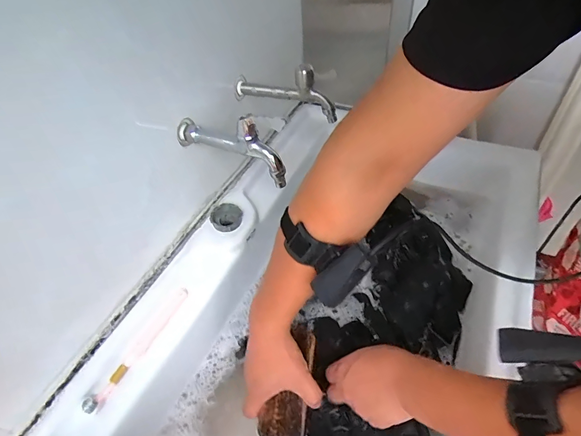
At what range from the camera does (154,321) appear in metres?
0.503

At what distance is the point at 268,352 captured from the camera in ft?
1.371

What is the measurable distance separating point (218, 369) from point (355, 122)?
1.398ft

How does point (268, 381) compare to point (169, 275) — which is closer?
point (268, 381)

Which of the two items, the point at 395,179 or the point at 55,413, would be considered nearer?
the point at 395,179

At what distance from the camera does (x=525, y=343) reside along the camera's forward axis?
0.994 feet

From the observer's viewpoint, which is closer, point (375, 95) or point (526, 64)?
point (526, 64)

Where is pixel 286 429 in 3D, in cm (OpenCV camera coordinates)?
(-0.5, 26.9, 45.9)

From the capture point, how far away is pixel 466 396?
0.319 metres

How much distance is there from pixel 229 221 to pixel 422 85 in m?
0.407

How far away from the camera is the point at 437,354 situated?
543 millimetres

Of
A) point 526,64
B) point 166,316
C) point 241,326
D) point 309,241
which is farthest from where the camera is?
point 241,326

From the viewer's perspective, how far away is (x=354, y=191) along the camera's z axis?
34.8 cm

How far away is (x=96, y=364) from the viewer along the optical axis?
1.492 feet

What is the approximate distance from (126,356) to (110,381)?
0.033 meters

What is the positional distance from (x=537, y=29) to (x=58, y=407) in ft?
1.968

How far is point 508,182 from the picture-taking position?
702mm

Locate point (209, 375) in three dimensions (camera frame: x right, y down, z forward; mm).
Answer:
(-124, 242, 552)

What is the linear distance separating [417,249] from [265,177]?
31.8 cm

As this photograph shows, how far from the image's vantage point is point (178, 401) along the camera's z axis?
20.70 inches

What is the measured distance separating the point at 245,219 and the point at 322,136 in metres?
0.313

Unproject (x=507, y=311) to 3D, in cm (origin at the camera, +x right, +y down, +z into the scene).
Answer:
(30.4, 13.1, 51.0)

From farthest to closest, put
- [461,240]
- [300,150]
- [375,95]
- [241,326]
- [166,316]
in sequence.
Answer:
[300,150] > [461,240] > [241,326] > [166,316] > [375,95]
